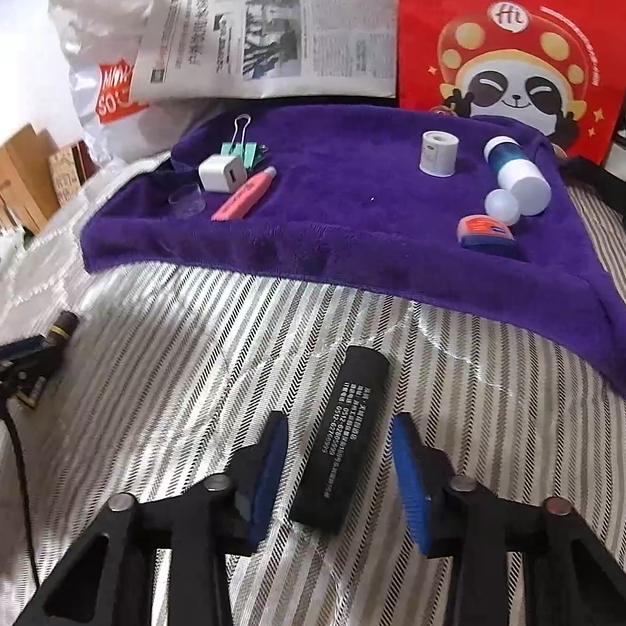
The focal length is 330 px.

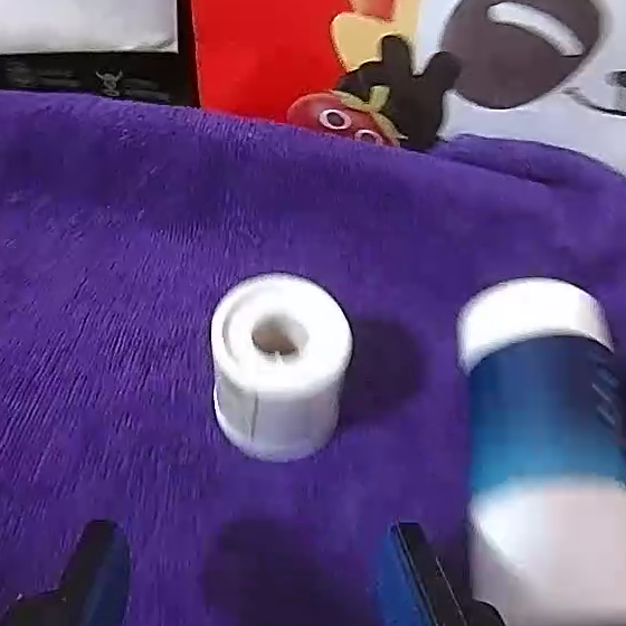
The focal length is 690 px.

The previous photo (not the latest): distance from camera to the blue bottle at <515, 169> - 185 mm
